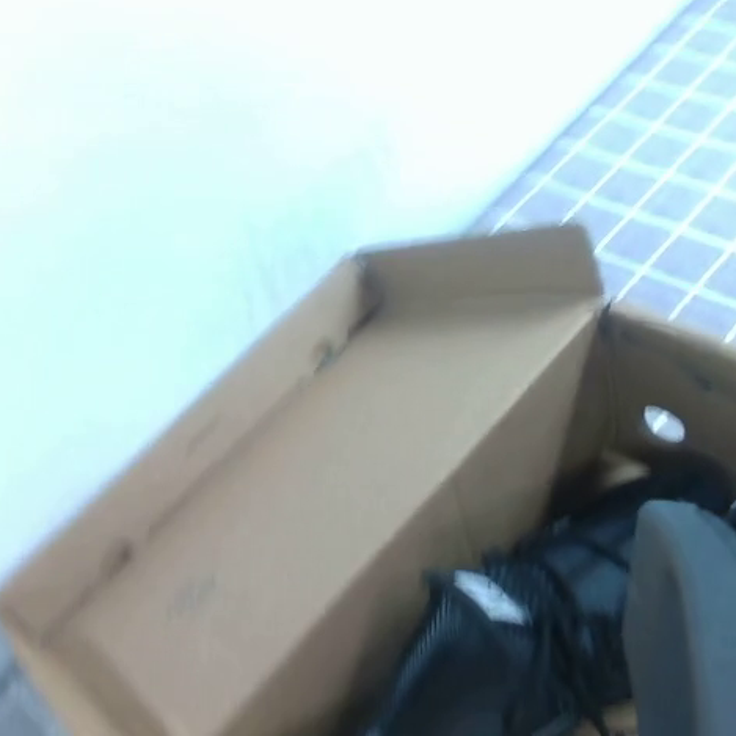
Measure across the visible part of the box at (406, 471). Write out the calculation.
Real span ≈ 41.2 cm
Endpoints: (7, 629), (726, 346)
Span in the image = √((726 − 7)² + (629 − 346)²) = 773 px
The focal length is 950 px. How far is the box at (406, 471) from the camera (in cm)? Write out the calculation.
Depth = focal length × real span ÷ span in the image = 950 × 41.2 ÷ 773 = 50.6 cm
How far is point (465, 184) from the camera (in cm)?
73.8
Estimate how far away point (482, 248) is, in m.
0.56
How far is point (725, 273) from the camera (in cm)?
66.0
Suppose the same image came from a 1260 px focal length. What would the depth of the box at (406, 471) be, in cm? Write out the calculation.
Depth = focal length × real span ÷ span in the image = 1260 × 41.2 ÷ 773 = 67.2 cm
